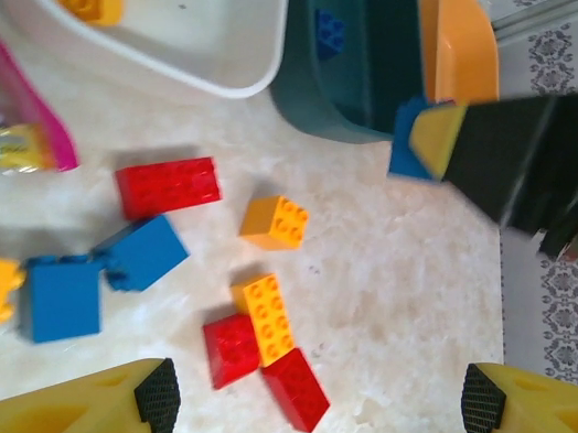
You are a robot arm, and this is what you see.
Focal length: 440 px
1. Would you say the small blue brick at x=139, y=256 is wider than 0.82 in? Return a boolean.
True
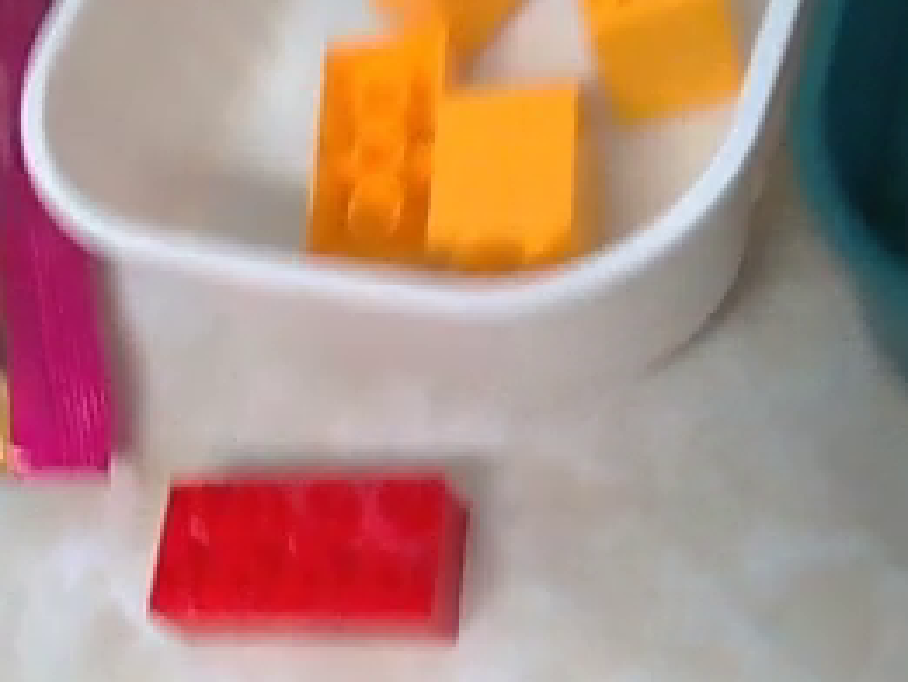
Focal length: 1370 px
2. Would you say the red lego at x=287, y=551 is wider than 2 in? Return a boolean.
False
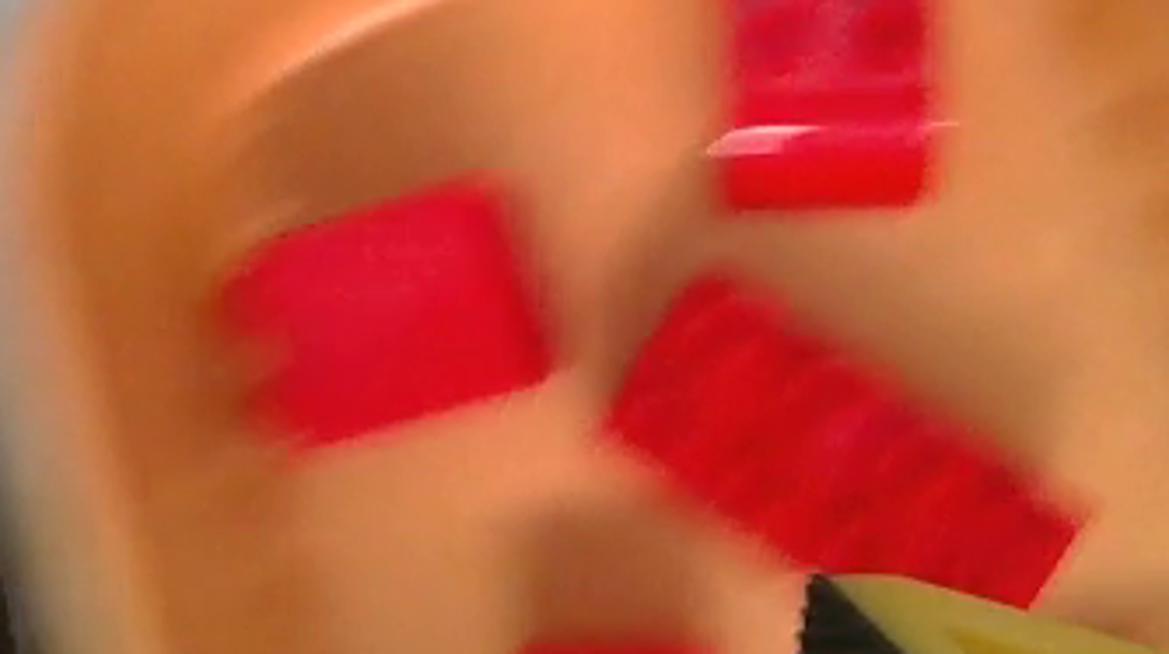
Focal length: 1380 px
3. Would you say the small red plastic brick at x=386, y=313 is wider than 0.9 in? Return a boolean.
True
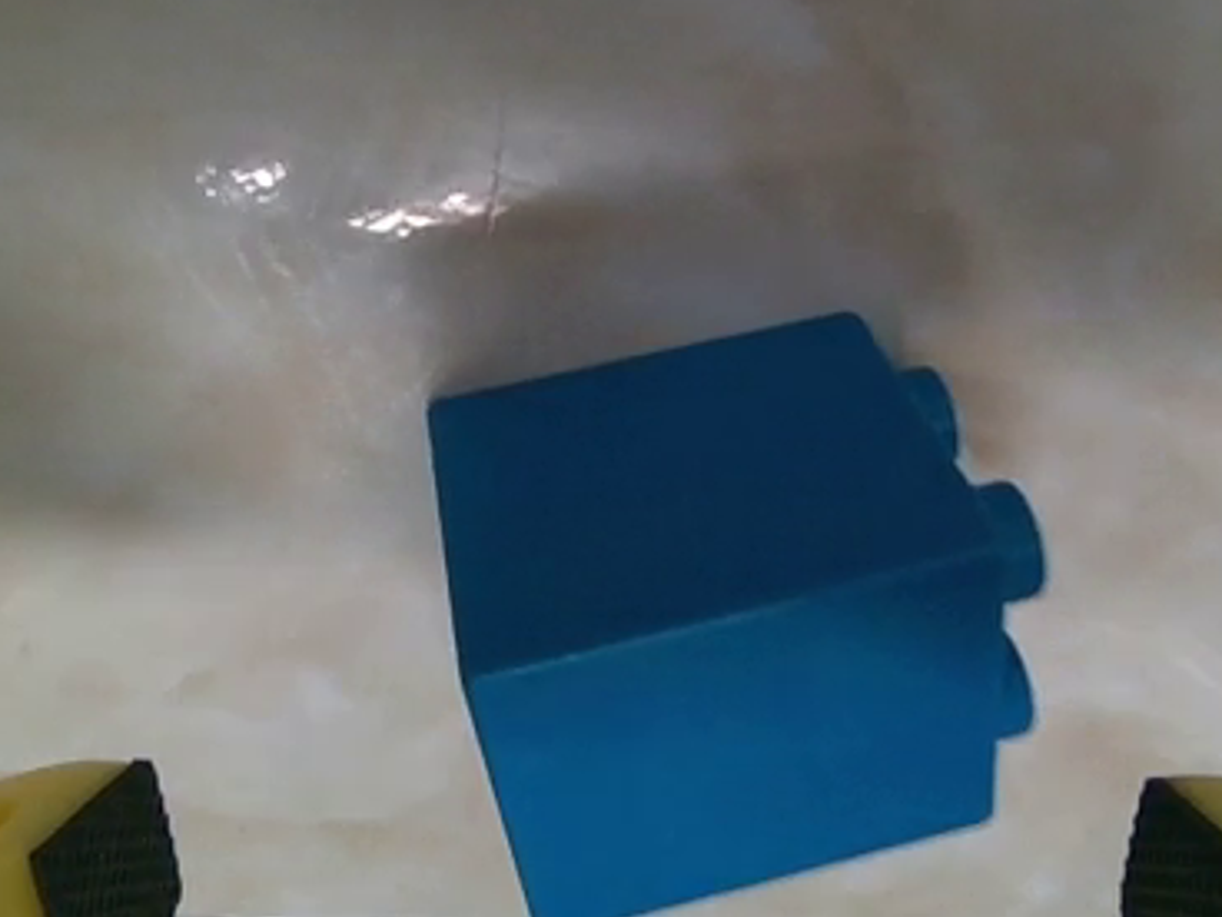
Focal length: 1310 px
4. Would you say the small blue plastic brick is wider than 0.7 in? Return a boolean.
True
